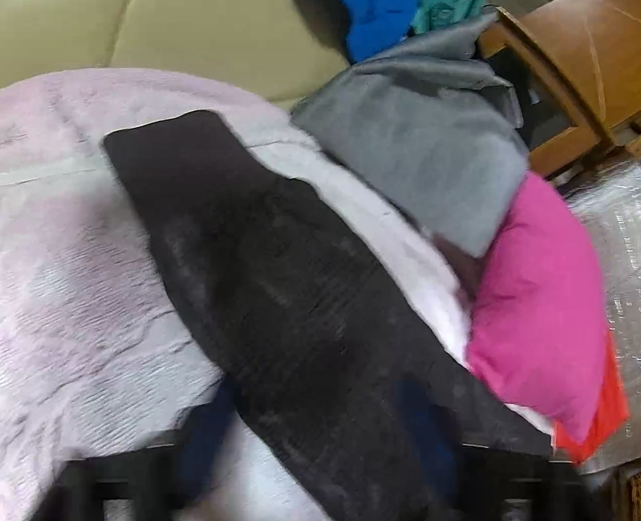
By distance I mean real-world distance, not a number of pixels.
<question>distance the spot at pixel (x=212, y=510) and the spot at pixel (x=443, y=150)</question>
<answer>0.396 meters or so.</answer>
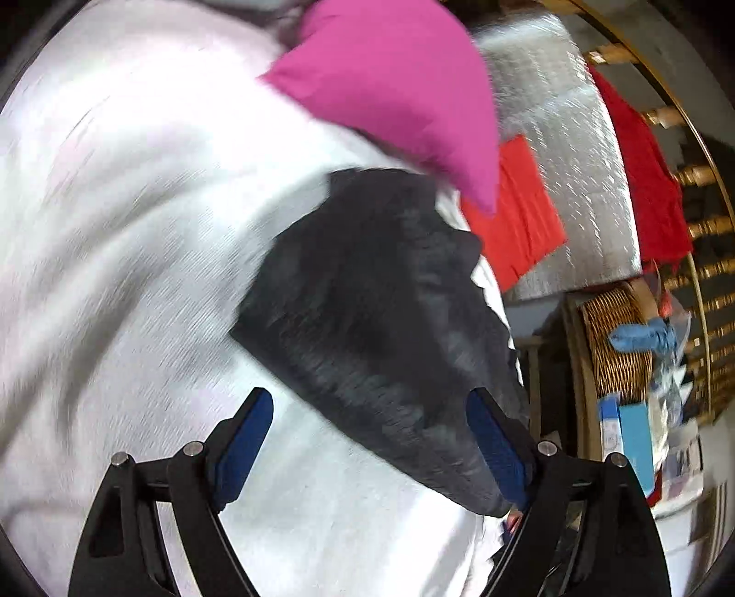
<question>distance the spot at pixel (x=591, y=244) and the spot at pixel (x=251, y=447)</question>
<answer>1.142 meters or so.</answer>
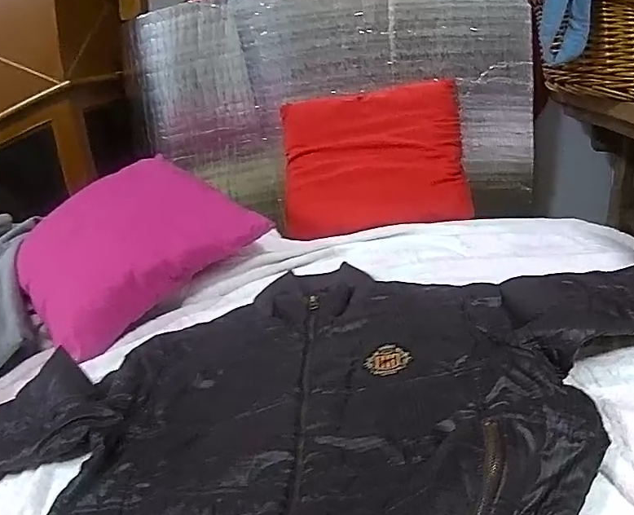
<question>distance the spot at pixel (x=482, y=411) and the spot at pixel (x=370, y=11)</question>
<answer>1.014 meters or so.</answer>
